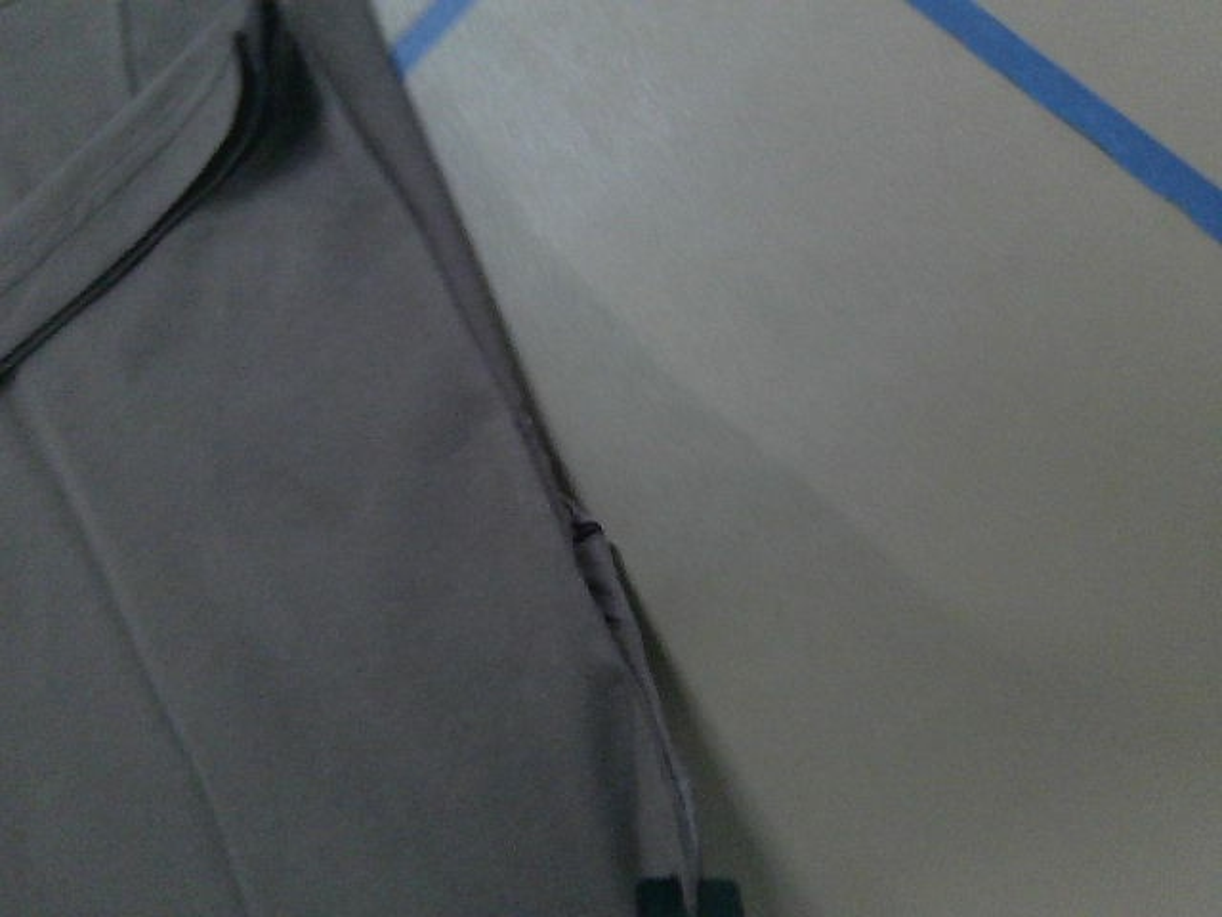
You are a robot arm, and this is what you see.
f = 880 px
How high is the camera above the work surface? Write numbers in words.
Two hundred twenty-five millimetres.
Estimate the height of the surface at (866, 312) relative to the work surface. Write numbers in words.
Zero millimetres.
